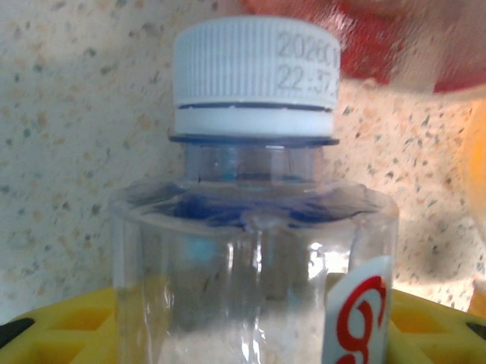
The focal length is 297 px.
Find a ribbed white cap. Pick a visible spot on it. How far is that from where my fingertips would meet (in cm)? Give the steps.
Where the fingertips would meet: at (246, 290), depth ≈ 9.3 cm
Ribbed white cap: at (254, 68), depth ≈ 4.7 cm
Ahead = object depth − fingertip depth = 4.7 − 9.3 = -4.6 cm
Right of the fingertips ≈ 0.1 cm
Down from the fingertips ≈ -5.2 cm
Total distance = √(ahead² + right² + down²) = √((-4.6)² + 0.1² + (-5.2)²) = 6.9 cm
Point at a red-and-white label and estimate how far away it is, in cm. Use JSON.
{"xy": [357, 318], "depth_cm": 4.8}
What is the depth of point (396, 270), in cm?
10.5
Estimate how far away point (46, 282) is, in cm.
8.7
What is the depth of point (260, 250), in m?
0.04
